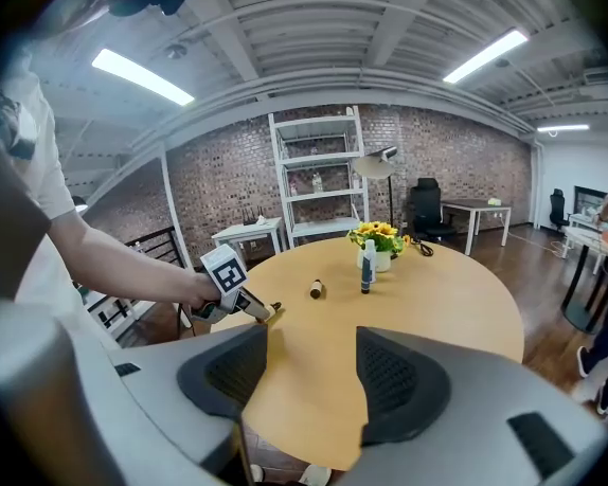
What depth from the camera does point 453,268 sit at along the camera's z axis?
0.447 metres

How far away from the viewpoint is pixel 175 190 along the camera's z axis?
2512 mm

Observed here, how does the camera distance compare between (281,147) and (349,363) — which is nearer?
(349,363)

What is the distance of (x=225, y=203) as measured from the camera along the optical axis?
2569 mm

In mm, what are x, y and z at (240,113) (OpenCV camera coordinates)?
(-1032, -2066, 2079)

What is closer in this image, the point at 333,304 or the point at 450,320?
the point at 450,320

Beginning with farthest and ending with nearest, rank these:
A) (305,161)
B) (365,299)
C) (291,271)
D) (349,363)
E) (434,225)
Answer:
(434,225) > (305,161) > (291,271) > (365,299) > (349,363)

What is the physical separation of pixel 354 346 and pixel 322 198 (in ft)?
7.719

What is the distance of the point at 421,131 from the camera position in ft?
6.568

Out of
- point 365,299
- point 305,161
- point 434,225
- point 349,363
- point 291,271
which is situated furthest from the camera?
point 434,225

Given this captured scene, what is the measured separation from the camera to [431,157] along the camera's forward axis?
210.8 cm

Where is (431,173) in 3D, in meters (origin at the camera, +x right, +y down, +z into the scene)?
(2.218, -1.251, 2.187)

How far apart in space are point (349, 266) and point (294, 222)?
6.625ft

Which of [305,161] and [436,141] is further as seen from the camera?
[436,141]

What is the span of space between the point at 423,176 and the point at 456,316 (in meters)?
2.899

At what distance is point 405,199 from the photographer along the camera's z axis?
236.4 cm

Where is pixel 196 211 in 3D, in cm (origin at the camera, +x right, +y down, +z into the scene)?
(-197.4, -58.6, 262.4)

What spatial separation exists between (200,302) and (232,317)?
0.197 meters

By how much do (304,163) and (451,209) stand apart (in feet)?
8.133

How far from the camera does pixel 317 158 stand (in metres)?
1.680

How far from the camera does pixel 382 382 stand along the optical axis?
0.187ft

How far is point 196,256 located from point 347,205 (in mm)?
3025

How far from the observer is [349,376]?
0.228m
